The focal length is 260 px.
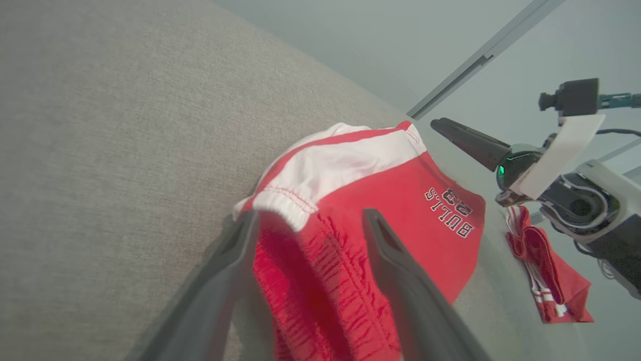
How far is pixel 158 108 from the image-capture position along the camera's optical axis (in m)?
0.171

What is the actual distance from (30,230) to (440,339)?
0.154 metres

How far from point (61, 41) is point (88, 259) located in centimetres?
13.9

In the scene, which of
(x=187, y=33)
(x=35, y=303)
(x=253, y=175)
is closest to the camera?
(x=35, y=303)

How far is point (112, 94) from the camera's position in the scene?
156 millimetres

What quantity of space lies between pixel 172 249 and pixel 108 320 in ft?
0.130

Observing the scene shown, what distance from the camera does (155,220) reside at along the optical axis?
0.438ft

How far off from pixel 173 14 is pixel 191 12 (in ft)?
0.086

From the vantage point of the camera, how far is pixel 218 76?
228mm

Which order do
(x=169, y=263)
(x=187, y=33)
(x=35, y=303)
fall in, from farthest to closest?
(x=187, y=33) → (x=169, y=263) → (x=35, y=303)

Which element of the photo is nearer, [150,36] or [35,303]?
[35,303]

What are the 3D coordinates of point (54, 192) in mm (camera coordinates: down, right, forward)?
(5, -120, 112)

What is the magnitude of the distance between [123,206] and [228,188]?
5.9 centimetres

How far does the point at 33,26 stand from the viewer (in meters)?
0.147

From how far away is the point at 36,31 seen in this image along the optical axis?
0.480ft

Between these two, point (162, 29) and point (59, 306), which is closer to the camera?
point (59, 306)

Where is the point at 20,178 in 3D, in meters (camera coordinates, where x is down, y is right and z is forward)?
(-0.002, -0.131, 0.107)

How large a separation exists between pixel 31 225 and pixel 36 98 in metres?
0.070

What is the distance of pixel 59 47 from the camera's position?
0.150 metres

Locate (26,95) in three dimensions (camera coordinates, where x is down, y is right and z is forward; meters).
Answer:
(-0.044, -0.148, 0.125)

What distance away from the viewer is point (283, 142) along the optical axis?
231 millimetres

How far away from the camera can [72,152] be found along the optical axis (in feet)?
0.410

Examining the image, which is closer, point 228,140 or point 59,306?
point 59,306
